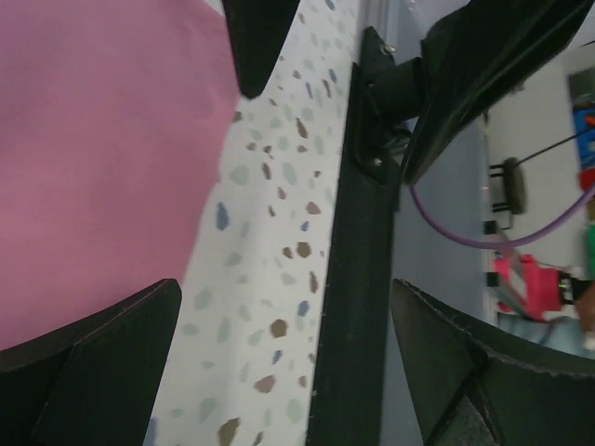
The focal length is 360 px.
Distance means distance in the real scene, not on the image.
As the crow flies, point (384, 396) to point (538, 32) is 35.3 centimetres.
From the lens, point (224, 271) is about 24.6 centimetres away.
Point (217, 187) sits 25.0 centimetres from the camera.
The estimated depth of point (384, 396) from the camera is 37.5 centimetres.
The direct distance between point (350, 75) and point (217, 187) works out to 24.8 centimetres.
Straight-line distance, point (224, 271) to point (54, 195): 10.9 centimetres.
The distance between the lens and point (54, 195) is 17.3 centimetres.
